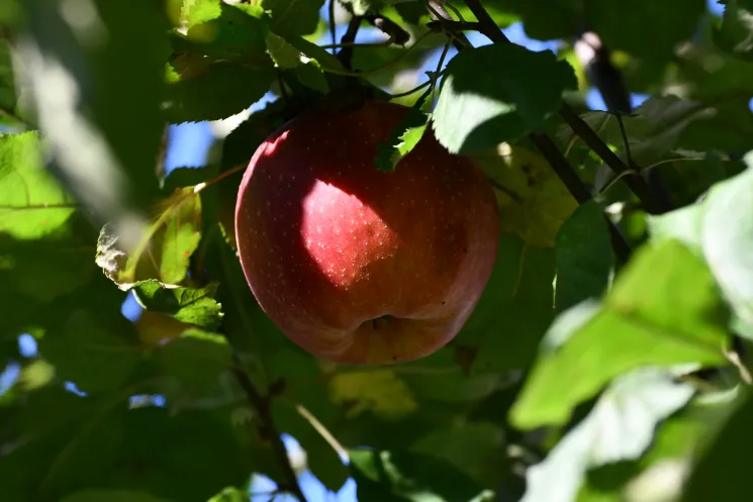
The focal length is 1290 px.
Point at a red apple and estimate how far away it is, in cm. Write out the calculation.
Position in the image: (363, 238)
Endpoints: (252, 162), (472, 309)
Apparent size = sqrt((472 - 252)**2 + (309 - 162)**2) = 265 px
Real size ~ 8.0 cm
Depth = focal length * real size / apparent size = 1290 * 8.0 / 265 = 38.9 cm
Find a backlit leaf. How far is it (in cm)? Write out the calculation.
Position in the image: (156, 244)
Endpoints: (110, 278), (200, 211)
Apparent size = sqrt((200 - 110)**2 + (278 - 211)**2) = 112 px
Real size ~ 3.8 cm
Depth = focal length * real size / apparent size = 1290 * 3.8 / 112 = 43.8 cm
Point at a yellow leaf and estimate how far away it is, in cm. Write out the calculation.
Position in the image: (527, 194)
Endpoints: (497, 147), (553, 245)
Apparent size = sqrt((553 - 497)**2 + (245 - 147)**2) = 113 px
Real size ~ 3.8 cm
Depth = focal length * real size / apparent size = 1290 * 3.8 / 113 = 43.4 cm
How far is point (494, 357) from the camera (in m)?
0.47
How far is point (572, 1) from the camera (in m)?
0.51
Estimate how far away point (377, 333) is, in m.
0.42
